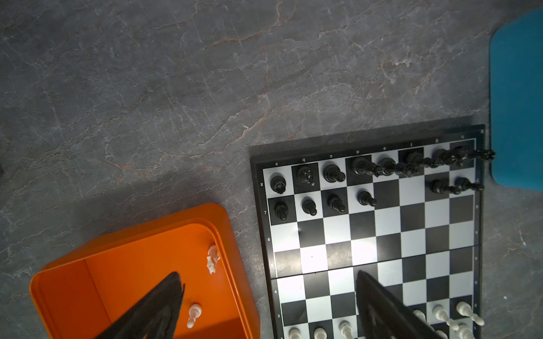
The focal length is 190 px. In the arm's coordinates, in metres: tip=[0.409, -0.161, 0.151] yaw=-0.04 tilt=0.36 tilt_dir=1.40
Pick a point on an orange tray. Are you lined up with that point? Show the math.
Orange tray: at (87, 287)
Spot straight below the gripper: (262, 206)
Gap right in the picture ~ -0.211 m
Gap up in the picture ~ -0.093 m
Picture right, in the arm's axes = (cos(yaw), sin(yaw)) = (cos(-0.04), sin(-0.04)) = (0.999, -0.040)
Picture up, in the arm's axes = (-sin(yaw), cos(yaw)) = (0.040, 0.999)
Move = gap right * picture right + gap up * picture up = -0.211 * (0.999, -0.040) + (-0.093) * (0.040, 0.999) = (-0.215, -0.084) m
Goal = tip + move = (0.409, -0.161) + (-0.215, -0.084) = (0.194, -0.245) m
Length of the move = sqrt((-0.215)**2 + (-0.084)**2) = 0.231 m
Lined up (within 0.02 m)? 0.231 >= 0.02, so no
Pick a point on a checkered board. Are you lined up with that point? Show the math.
Checkered board: at (410, 240)
Spot straight below the gripper: (262, 206)
Gap right in the picture ~ 0.184 m
Gap up in the picture ~ -0.045 m
Picture right, in the arm's axes = (cos(yaw), sin(yaw)) = (cos(-0.04), sin(-0.04)) = (0.999, -0.040)
Picture up, in the arm's axes = (-sin(yaw), cos(yaw)) = (0.040, 0.999)
Move = gap right * picture right + gap up * picture up = 0.184 * (0.999, -0.040) + (-0.045) * (0.040, 0.999) = (0.182, -0.052) m
Goal = tip + move = (0.409, -0.161) + (0.182, -0.052) = (0.591, -0.213) m
Length of the move = sqrt(0.182**2 + (-0.052)**2) = 0.189 m
Lined up (within 0.02 m)? 0.189 >= 0.02, so no
